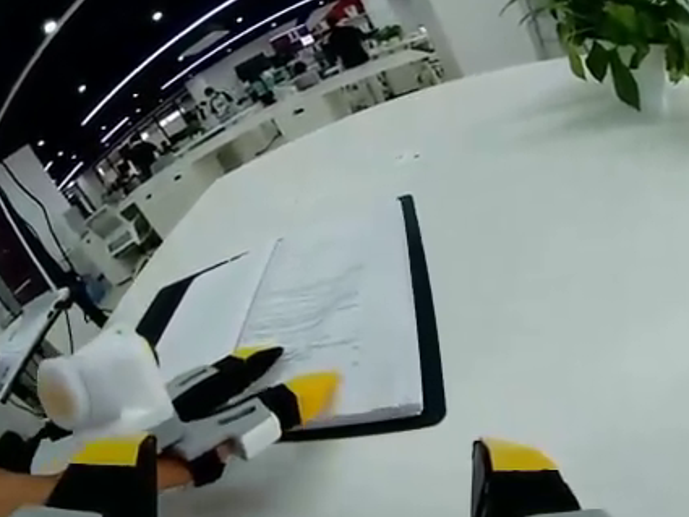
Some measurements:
> Compute the depth of the spot at (x=253, y=422) in camera coordinates. Answer in mm. Reply in plain English.
In camera coordinates, the spot at (x=253, y=422) has a depth of 190 mm.
> Camera-to-spot at (x=514, y=208) range? Answer in mm. Reply in plain English.
The spot at (x=514, y=208) is at a depth of 340 mm.
> Camera distance of the spot at (x=555, y=255)? Answer in mm. Reply in plain English.
In camera coordinates, the spot at (x=555, y=255) has a depth of 266 mm.
> Could you estimate how far the spot at (x=156, y=135) is from the camera? Answer in mm. Reply in plain English.
Looking through the camera, the spot at (x=156, y=135) is about 5087 mm away.
> Is the spot at (x=229, y=464) or the spot at (x=99, y=268) the nearer one? Reply in plain English.
Looking at the spot at (x=229, y=464) and the spot at (x=99, y=268), the camera sits closer to the spot at (x=229, y=464).
> Measure the straight-line distance from the spot at (x=156, y=135) to the spot at (x=99, y=268). Answer in mm. Reply in plain English.
Between the spot at (x=156, y=135) and the spot at (x=99, y=268), the distance is 3147 mm.
> Given 270 mm, is the spot at (x=328, y=232) nearer the camera than that?
no
